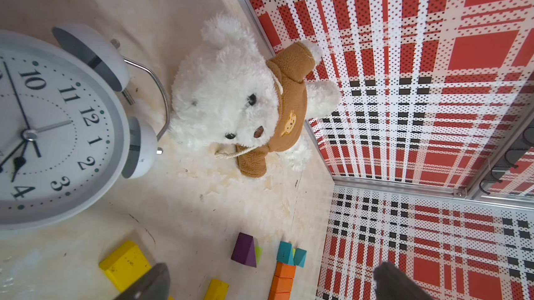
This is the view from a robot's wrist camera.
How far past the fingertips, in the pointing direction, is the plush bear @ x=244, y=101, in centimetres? Something like 15.8 centimetres.
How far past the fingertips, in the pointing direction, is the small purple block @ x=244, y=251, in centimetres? Something like 17.8 centimetres.
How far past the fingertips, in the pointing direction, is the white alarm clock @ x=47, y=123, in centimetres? Something like 6.0 centimetres.
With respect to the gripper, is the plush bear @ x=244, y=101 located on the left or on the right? It's left for the plush bear @ x=244, y=101.
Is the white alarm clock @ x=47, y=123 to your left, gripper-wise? yes
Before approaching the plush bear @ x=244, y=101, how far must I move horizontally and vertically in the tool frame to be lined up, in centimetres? In the gripper frame, pointing the fingers straight at the plush bear @ x=244, y=101 calls for a shift of 2.8 centimetres to the left and 3.5 centimetres up.
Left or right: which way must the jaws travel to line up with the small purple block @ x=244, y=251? The small purple block @ x=244, y=251? left.
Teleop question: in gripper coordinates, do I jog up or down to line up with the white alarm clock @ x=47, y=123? To aim directly at the white alarm clock @ x=47, y=123, the end effector must shift, in its own frame, up.
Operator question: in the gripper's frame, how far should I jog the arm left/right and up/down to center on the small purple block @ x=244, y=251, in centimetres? Go 4.4 centimetres to the left and 19.9 centimetres down.
